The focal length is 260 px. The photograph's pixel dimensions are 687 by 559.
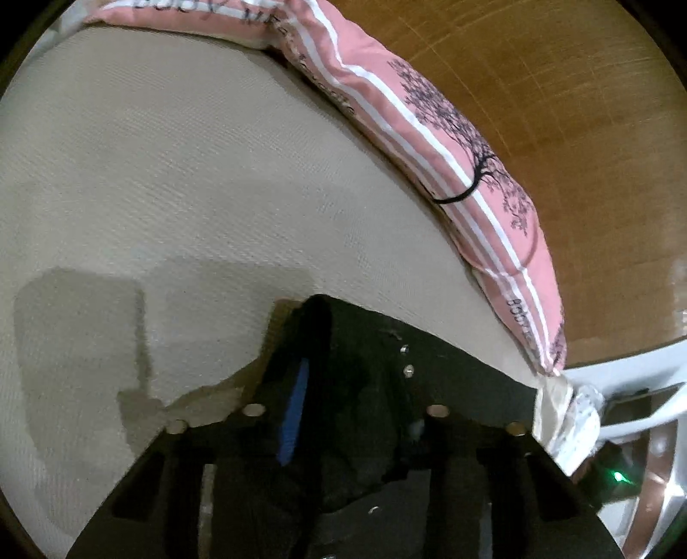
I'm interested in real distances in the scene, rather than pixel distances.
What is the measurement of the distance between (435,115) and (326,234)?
0.140m

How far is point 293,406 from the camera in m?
0.084

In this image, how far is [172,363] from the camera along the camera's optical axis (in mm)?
85

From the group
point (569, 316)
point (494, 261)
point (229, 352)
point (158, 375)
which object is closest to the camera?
point (158, 375)

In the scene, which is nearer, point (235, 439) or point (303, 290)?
point (235, 439)

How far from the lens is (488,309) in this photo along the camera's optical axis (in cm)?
32.9

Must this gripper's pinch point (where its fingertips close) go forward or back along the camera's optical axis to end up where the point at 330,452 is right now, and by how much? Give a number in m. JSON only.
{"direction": "back", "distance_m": 0.019}

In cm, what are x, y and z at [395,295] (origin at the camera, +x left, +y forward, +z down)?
(-3.6, 18.5, 0.3)

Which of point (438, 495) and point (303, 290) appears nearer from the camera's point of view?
point (438, 495)

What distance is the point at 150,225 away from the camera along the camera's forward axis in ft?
0.284

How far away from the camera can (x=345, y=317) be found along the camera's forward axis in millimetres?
126

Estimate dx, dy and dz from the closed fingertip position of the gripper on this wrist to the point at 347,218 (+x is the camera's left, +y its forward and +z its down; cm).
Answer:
(-0.2, 3.6, -8.2)

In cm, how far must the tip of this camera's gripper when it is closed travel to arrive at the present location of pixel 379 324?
3.0

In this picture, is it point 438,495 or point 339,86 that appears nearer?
point 438,495

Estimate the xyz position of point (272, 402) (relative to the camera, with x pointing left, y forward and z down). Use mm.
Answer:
(25, 82, 38)

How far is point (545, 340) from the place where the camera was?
0.396 m

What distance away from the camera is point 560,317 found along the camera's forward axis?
419mm

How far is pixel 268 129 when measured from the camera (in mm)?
134

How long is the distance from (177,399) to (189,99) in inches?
6.02

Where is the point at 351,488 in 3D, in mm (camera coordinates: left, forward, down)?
(-4, 112, 104)

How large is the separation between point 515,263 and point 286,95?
0.293 m

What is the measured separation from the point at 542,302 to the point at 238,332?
1.349 feet

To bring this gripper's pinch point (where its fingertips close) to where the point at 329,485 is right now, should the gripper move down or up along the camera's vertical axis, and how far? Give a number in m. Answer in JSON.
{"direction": "down", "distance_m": 0.062}

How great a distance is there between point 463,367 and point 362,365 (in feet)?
0.483

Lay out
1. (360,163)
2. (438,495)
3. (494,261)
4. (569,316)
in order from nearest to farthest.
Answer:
(438,495)
(360,163)
(494,261)
(569,316)

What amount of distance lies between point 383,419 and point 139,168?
17.6cm

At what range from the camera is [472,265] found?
30.0cm
